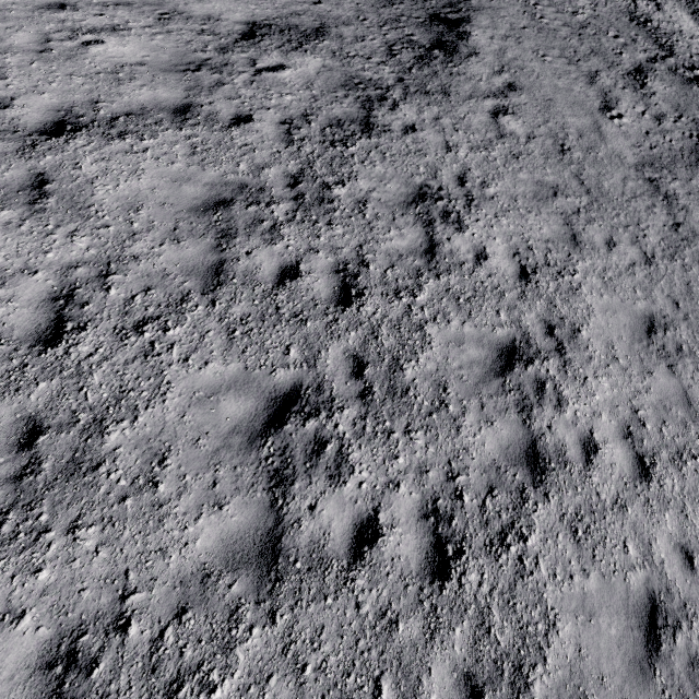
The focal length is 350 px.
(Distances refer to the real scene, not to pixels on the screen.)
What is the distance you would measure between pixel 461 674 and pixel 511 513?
1983 millimetres

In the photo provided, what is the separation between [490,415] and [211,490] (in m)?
4.25

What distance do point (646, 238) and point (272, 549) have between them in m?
11.4

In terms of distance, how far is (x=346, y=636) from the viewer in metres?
3.88

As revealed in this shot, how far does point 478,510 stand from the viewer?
16.0 feet

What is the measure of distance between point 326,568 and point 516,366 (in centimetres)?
450

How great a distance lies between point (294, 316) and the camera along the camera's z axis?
18.3 ft

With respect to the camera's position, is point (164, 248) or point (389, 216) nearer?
point (164, 248)

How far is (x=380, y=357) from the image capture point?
18.5 ft

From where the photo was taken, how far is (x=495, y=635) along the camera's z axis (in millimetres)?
4246

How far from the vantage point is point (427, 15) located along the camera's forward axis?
12180mm

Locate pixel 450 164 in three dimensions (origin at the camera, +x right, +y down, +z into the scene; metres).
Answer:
(2.50, -4.58, 8.65)

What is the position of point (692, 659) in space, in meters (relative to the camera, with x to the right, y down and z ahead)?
(4.61, 4.16, 4.70)

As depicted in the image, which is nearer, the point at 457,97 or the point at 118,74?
the point at 118,74

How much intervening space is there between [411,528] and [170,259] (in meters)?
5.29

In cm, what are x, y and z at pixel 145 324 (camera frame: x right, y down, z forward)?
(-287, -35, 492)

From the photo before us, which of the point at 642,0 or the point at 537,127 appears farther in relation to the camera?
the point at 642,0

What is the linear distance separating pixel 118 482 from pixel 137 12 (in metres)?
10.7

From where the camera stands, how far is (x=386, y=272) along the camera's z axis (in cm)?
649

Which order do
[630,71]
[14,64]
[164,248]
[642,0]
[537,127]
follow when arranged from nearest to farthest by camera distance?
[164,248], [14,64], [537,127], [630,71], [642,0]

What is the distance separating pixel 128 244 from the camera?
17.8 feet

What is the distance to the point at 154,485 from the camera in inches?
161

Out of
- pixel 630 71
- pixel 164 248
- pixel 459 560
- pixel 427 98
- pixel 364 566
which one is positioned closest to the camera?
pixel 364 566
